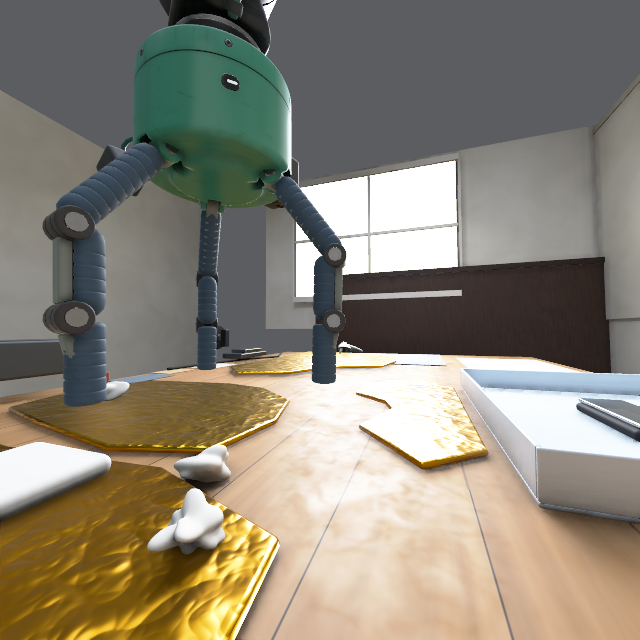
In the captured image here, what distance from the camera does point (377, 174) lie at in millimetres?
2588

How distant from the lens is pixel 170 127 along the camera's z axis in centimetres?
15.5

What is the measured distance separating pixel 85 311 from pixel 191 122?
108mm

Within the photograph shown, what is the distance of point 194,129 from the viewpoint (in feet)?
0.507

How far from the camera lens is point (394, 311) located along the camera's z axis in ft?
8.139

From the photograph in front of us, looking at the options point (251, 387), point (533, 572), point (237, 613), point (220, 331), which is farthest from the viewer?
point (220, 331)

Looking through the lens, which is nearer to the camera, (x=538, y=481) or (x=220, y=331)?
(x=538, y=481)

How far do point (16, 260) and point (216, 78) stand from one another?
8.567 feet

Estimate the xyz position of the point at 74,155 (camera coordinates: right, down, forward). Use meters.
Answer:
(-1.867, -1.251, 2.246)

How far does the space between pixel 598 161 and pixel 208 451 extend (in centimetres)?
298.9

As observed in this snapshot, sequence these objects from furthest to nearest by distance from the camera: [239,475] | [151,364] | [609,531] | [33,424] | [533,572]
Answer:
[151,364] > [33,424] > [239,475] > [609,531] > [533,572]

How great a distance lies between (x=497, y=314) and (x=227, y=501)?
242.5 cm

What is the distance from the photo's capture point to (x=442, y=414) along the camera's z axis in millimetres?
536

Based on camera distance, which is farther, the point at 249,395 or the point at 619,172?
the point at 619,172

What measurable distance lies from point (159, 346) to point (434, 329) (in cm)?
259.0

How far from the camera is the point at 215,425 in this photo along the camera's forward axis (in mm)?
476

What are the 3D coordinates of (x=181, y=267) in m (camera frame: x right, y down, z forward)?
(-1.514, -0.574, 3.227)

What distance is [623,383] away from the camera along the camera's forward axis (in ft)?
2.338

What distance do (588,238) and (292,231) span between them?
2.313 metres

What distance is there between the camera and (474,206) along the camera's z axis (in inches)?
92.93

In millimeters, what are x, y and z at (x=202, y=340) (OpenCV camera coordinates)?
(-102, 18, 256)

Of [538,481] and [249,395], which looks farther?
[249,395]

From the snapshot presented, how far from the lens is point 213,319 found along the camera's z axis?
26.3 centimetres
